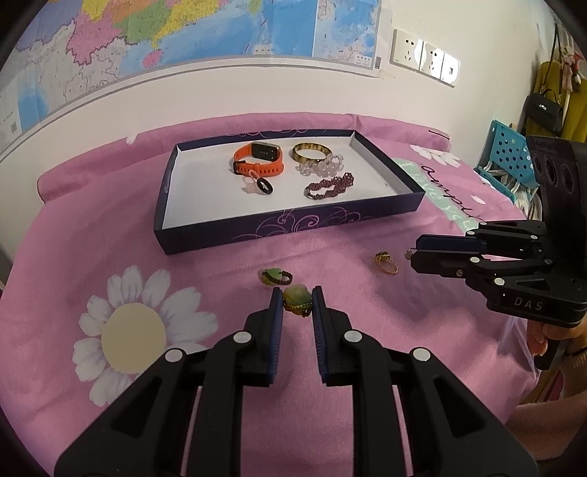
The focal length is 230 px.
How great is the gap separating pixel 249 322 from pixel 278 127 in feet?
1.186

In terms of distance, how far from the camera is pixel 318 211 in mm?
206

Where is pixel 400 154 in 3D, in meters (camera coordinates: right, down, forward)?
(0.197, -0.155, 0.373)

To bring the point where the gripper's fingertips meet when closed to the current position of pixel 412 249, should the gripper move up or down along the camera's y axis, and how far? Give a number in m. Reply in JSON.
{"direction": "up", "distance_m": 0.025}

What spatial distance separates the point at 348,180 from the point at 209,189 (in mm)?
172

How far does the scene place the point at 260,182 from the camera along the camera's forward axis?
0.797ft

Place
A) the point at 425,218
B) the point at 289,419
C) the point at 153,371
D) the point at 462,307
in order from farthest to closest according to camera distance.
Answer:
the point at 425,218 > the point at 462,307 > the point at 289,419 > the point at 153,371

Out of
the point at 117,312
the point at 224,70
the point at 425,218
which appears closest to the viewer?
the point at 117,312

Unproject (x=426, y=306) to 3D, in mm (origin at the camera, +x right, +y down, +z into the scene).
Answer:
(115, 61, 168)

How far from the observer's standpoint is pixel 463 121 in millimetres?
499

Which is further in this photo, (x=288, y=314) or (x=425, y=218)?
(x=425, y=218)

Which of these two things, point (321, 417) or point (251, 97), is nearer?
point (321, 417)

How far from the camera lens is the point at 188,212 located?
0.218 m

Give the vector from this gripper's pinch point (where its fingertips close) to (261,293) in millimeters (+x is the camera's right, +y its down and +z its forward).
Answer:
(-26, 9, 38)

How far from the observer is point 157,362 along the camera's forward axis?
59 millimetres

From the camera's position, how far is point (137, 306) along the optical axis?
0.144 m

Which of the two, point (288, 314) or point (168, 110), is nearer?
point (288, 314)

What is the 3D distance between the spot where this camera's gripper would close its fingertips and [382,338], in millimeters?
79

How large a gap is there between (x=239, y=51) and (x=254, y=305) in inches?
14.78

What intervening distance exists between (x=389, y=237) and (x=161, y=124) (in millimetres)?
397

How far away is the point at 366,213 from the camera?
231mm

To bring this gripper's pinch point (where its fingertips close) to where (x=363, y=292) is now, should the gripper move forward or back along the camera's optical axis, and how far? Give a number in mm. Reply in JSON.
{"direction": "forward", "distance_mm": 46}

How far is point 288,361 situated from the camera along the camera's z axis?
0.436ft

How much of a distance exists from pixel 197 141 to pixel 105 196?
0.158 m

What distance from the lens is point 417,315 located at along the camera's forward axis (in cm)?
16.1

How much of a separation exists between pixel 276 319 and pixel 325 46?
434 millimetres

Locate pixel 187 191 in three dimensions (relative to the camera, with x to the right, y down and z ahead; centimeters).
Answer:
(-12.8, -5.3, 24.2)
